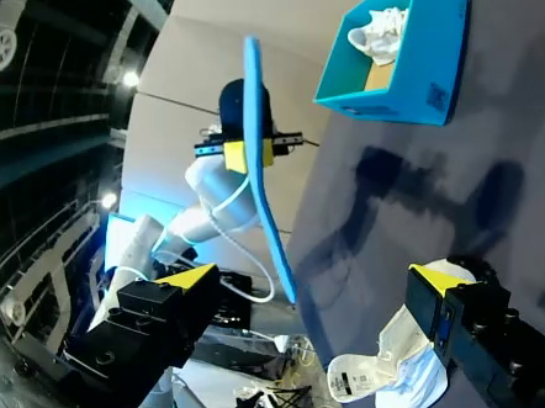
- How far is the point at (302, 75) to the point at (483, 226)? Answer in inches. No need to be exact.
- Looks like 71 inches.
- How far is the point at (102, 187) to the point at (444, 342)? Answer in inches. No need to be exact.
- Looks like 263 inches.
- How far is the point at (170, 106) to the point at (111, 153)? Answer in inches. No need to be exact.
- Looks like 175 inches.
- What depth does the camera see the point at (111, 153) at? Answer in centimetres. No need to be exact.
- Roughly 503 centimetres from the viewpoint.
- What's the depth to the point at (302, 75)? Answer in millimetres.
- It's about 1770 millimetres away.
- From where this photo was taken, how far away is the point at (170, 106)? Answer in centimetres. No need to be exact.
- 172 centimetres, roughly.
